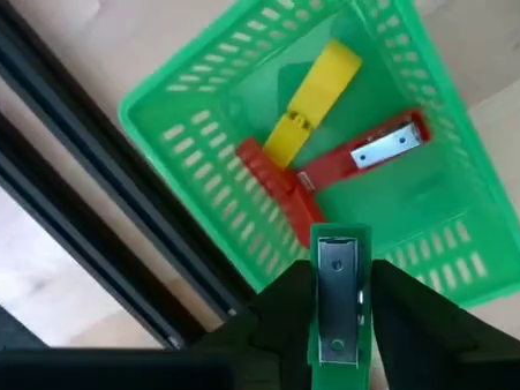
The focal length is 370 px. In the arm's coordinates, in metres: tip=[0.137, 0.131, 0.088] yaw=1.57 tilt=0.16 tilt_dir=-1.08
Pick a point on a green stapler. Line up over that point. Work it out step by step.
Green stapler: pixel (338, 277)
Where the gripper would land: (338, 276)
Offset right in the picture ≈ 0.000 m
Offset up in the picture ≈ 0.007 m
Picture right, in the arm's axes = (cos(yaw), sin(yaw)) = (cos(1.57), sin(1.57)) = (0.001, 1.000)
Picture up, in the arm's axes = (-sin(yaw), cos(yaw)) = (-1.000, 0.001)
Move = offset right × picture right + offset up × picture up = 0.000 × (0.001, 1.000) + 0.007 × (-1.000, 0.001) = (-0.007, 0.000) m
Goal = tip + move = (0.137, 0.131) + (-0.007, 0.000) = (0.130, 0.131) m
Length of the move = √((-0.007)² + 0.000²) = 0.007 m
Lined up already (within 0.02 m)? 0.007 < 0.02, so yes
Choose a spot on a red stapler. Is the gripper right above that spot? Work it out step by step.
Red stapler: pixel (364, 156)
Where the gripper would land: (338, 276)
Offset right in the picture ≈ 0.007 m
Offset up in the picture ≈ 0.012 m
Picture right, in the arm's axes = (cos(yaw), sin(yaw)) = (cos(1.57), sin(1.57)) = (0.001, 1.000)
Picture up, in the arm's axes = (-sin(yaw), cos(yaw)) = (-1.000, 0.001)
Move = offset right × picture right + offset up × picture up = 0.007 × (0.001, 1.000) + 0.012 × (-1.000, 0.001) = (-0.012, 0.007) m
Goal = tip + move = (0.137, 0.131) + (-0.012, 0.007) = (0.125, 0.138) m
Length of the move = √((-0.012)² + 0.007²) = 0.014 m
Lined up (within 0.02 m)? 0.014 < 0.02, so yes
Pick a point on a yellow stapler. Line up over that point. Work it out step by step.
Yellow stapler: pixel (307, 98)
Where the gripper would land: (338, 276)
Offset right in the picture ≈ -0.021 m
Offset up in the picture ≈ 0.039 m
Picture right, in the arm's axes = (cos(yaw), sin(yaw)) = (cos(1.57), sin(1.57)) = (0.001, 1.000)
Picture up, in the arm's axes = (-sin(yaw), cos(yaw)) = (-1.000, 0.001)
Move = offset right × picture right + offset up × picture up = -0.021 × (0.001, 1.000) + 0.039 × (-1.000, 0.001) = (-0.039, -0.021) m
Goal = tip + move = (0.137, 0.131) + (-0.039, -0.021) = (0.098, 0.110) m
Length of the move = √((-0.039)² + (-0.021)²) = 0.044 m
Lined up already (within 0.02 m)? 0.044 ≥ 0.02, so no
